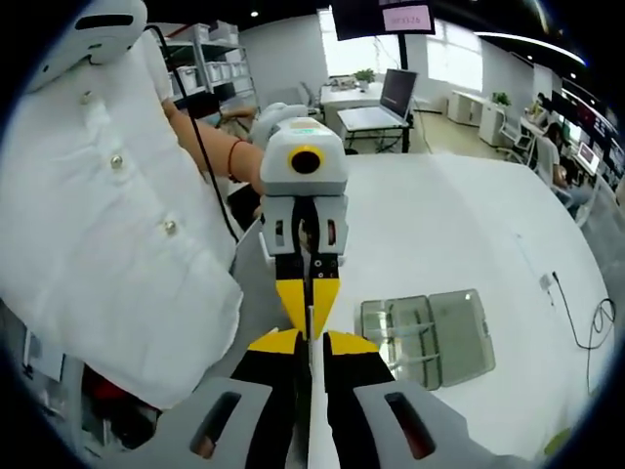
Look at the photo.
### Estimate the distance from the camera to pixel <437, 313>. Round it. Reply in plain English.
The z-distance from the camera to pixel <437, 313> is 11 in.

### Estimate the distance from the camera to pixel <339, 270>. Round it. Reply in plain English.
The z-distance from the camera to pixel <339, 270> is 17 in.

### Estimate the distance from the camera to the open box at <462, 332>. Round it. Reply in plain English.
The z-distance from the camera to the open box at <462, 332> is 10 in.

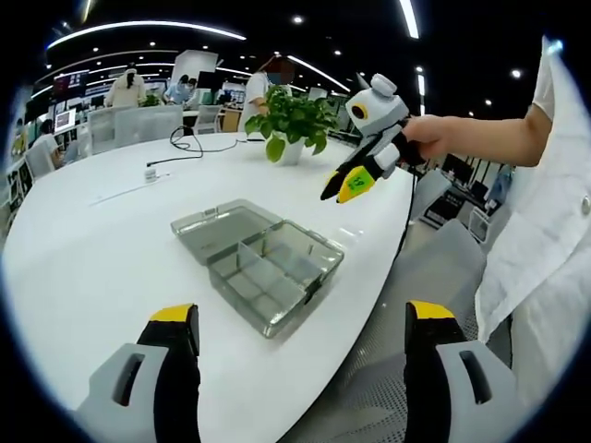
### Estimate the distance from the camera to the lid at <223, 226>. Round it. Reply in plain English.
The z-distance from the camera to the lid at <223, 226> is 12 in.

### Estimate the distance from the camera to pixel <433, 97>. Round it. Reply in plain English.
The z-distance from the camera to pixel <433, 97> is 129 in.

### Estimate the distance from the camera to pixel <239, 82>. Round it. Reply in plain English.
The z-distance from the camera to pixel <239, 82> is 172 in.

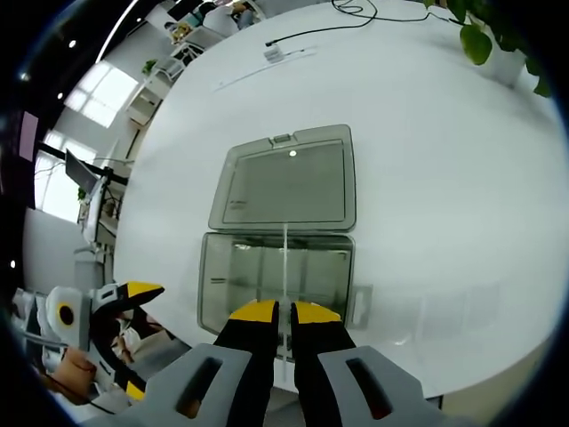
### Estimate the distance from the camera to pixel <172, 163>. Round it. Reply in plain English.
The z-distance from the camera to pixel <172, 163> is 15 in.

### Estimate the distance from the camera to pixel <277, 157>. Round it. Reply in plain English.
The z-distance from the camera to pixel <277, 157> is 9 in.

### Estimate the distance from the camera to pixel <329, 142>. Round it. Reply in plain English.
The z-distance from the camera to pixel <329, 142> is 8 in.

